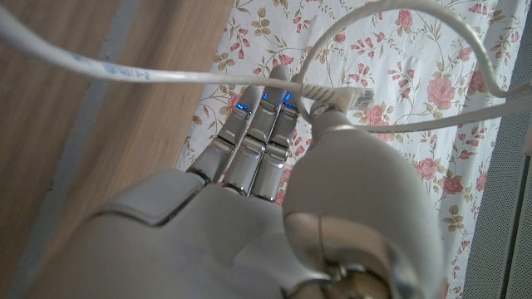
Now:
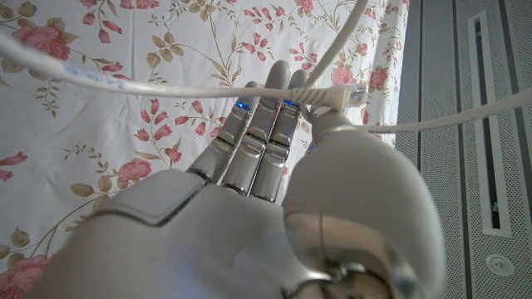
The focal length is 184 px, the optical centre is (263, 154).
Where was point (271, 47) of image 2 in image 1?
[372, 73]
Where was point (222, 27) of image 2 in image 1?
[335, 65]
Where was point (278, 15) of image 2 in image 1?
[378, 41]
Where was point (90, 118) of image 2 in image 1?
hidden
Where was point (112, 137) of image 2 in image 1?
hidden
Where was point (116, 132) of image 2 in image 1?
hidden
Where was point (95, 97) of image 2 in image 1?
hidden
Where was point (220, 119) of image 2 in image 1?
hidden
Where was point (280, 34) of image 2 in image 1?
[380, 58]
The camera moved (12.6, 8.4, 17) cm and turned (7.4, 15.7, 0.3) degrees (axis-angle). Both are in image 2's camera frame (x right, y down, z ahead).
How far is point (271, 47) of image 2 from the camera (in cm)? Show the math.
Match in image 1: (372, 73)
Lens distortion: small, but non-square pixels can throw off triangulation
Depth by eye ≈ 40.7 cm
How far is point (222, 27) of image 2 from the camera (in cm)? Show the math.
Match in image 1: (335, 65)
Lens distortion: small, but non-square pixels can throw off triangulation
Depth by eye ≈ 36.6 cm
